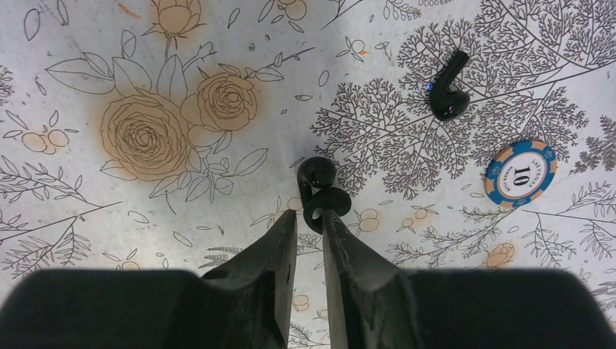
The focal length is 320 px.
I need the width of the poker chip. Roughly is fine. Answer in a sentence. My estimate is 4 cm.
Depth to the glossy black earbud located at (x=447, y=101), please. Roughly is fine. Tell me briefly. Around 14 cm.
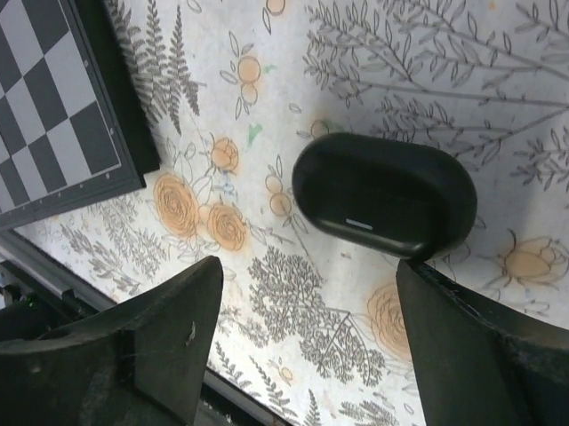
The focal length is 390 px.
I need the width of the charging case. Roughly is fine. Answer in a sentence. My estimate is 4 cm.
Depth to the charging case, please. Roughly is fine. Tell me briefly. Around 12 cm.
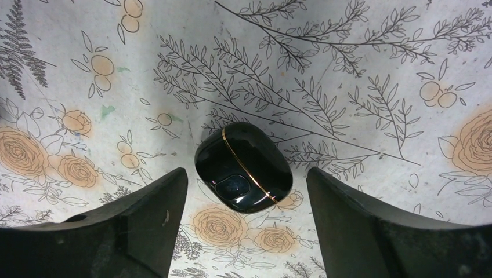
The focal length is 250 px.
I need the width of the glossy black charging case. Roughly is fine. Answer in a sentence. My estimate is 4 cm.
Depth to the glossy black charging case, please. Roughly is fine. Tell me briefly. Around 13 cm.
